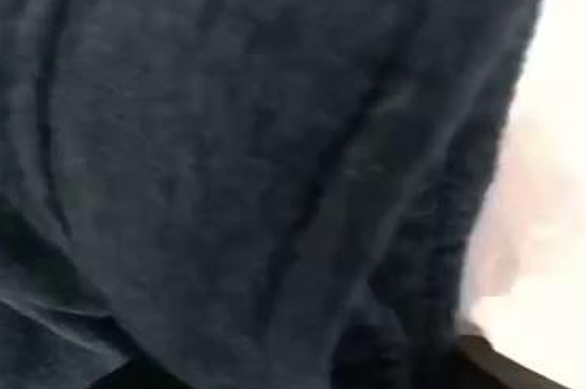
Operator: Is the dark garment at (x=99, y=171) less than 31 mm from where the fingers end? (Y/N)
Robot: N.
